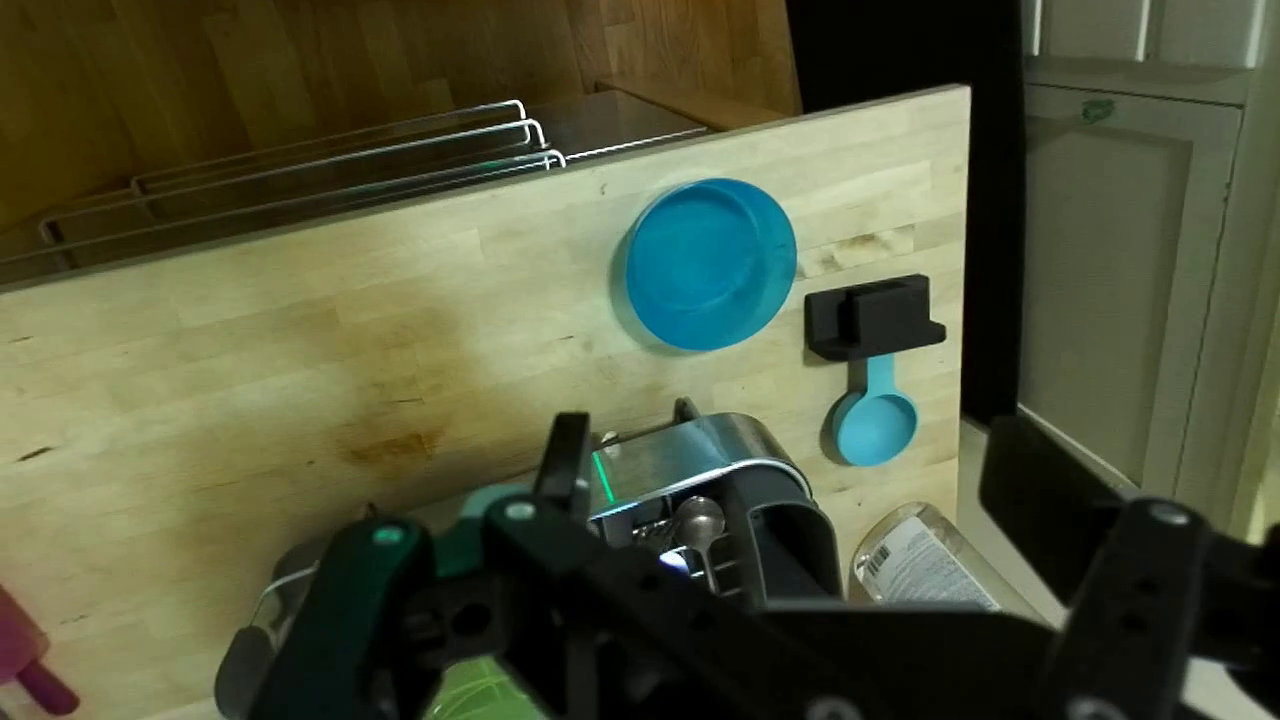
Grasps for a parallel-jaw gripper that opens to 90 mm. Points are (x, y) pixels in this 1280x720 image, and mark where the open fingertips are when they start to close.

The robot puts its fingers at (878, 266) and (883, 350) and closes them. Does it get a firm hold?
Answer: Yes

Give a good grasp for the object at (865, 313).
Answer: [[900, 355], [910, 251]]

